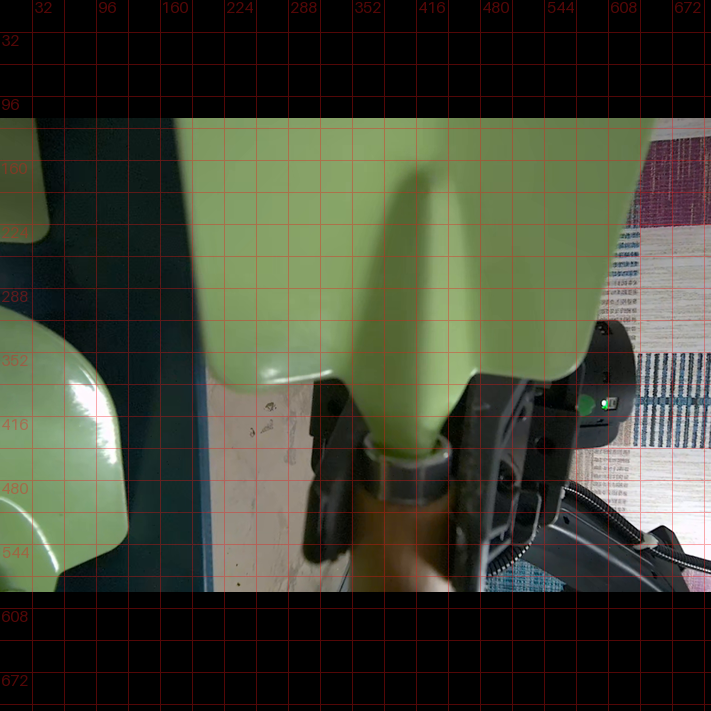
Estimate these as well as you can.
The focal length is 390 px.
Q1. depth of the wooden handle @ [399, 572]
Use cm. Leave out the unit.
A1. 7.1

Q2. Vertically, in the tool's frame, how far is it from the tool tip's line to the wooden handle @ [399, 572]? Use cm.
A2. 2.4 up

